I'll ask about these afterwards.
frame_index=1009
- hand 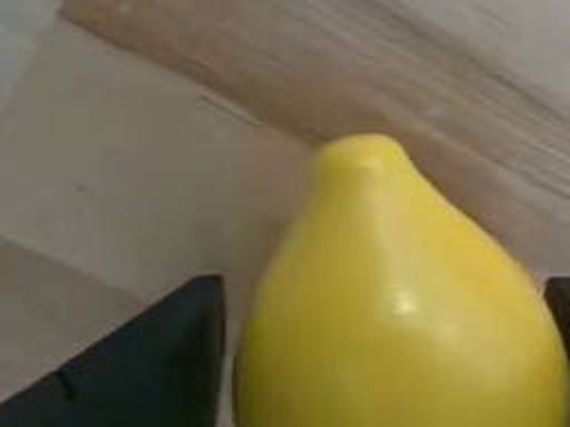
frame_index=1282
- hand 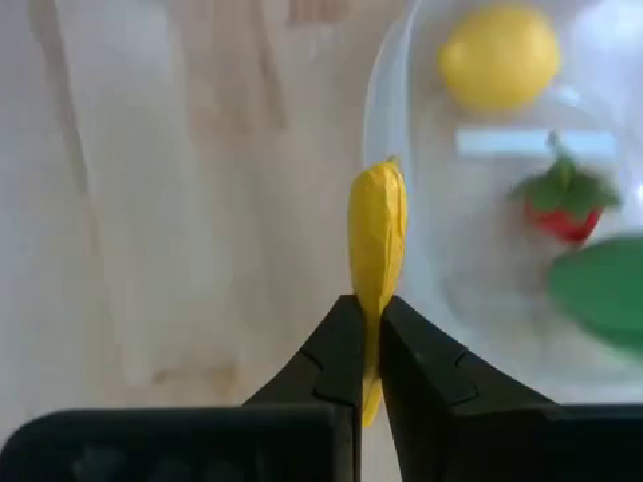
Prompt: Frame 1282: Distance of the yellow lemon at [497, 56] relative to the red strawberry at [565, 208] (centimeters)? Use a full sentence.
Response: The vector from the red strawberry at [565, 208] to the yellow lemon at [497, 56] has a length of 7.2 cm.

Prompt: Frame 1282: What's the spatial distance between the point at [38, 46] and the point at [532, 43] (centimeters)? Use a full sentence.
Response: The point at [532, 43] lies at a distance from the point at [38, 46] of about 20.2 cm.

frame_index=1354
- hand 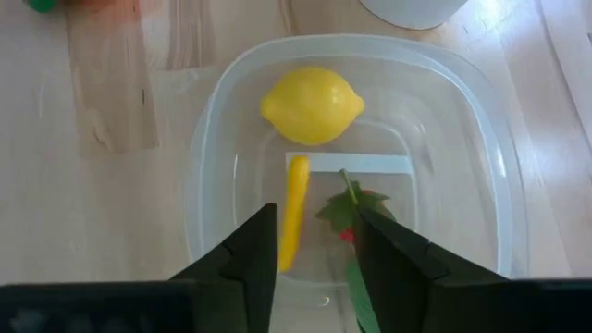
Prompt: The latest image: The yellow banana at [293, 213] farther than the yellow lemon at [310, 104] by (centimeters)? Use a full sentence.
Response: The distance from the camera to the yellow banana at [293, 213] minus the distance to the yellow lemon at [310, 104] comes out to 2.3 cm.

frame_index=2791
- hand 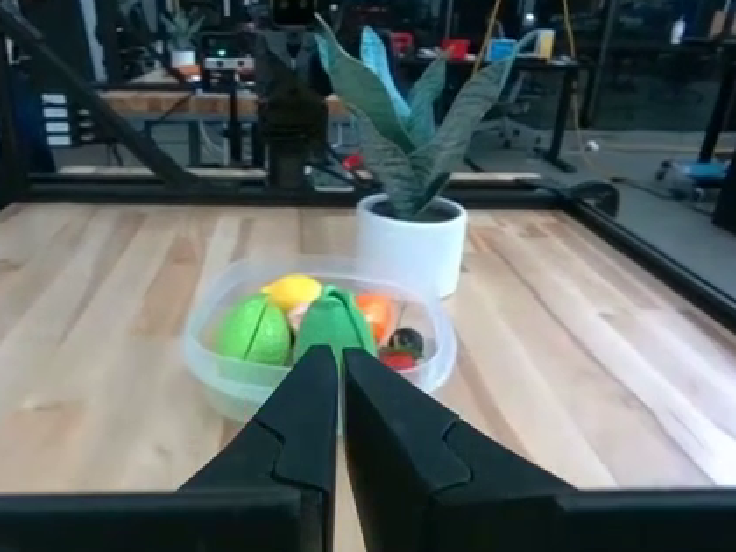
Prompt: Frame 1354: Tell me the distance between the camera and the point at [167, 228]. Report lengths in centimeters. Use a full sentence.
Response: The point at [167, 228] sits 17.4 cm from the camera.

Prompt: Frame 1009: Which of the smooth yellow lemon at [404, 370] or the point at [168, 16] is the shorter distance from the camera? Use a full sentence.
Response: The smooth yellow lemon at [404, 370] and the point at [168, 16] differ in depth, and the closer of them is the smooth yellow lemon at [404, 370].

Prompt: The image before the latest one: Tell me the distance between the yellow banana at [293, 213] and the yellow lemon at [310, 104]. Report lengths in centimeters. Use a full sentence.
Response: The yellow banana at [293, 213] and the yellow lemon at [310, 104] sit about 6.4 cm from each other.

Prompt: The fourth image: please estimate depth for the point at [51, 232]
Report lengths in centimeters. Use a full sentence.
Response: The point at [51, 232] is at a depth of 59.5 cm.

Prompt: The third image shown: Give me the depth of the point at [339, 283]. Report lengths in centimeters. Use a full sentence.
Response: Looking through the camera, the point at [339, 283] is about 18.4 cm away.

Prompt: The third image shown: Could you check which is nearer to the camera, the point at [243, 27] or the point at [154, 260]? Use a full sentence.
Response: Between the point at [243, 27] and the point at [154, 260], the one closer to the camera is the point at [154, 260].

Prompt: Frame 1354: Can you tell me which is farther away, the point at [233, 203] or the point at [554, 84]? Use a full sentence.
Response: Of the point at [233, 203] and the point at [554, 84], the camera is farther from the point at [554, 84].

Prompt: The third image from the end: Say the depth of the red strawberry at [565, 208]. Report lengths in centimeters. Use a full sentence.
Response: Measured from the camera, the red strawberry at [565, 208] is 18.7 cm away.

